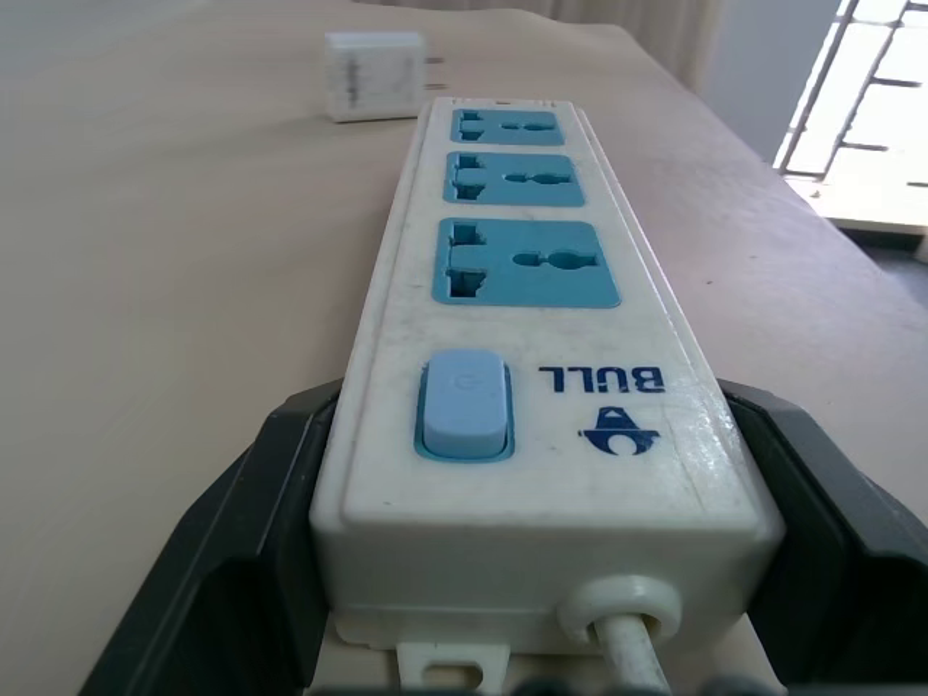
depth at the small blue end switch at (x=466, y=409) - 3 inches.
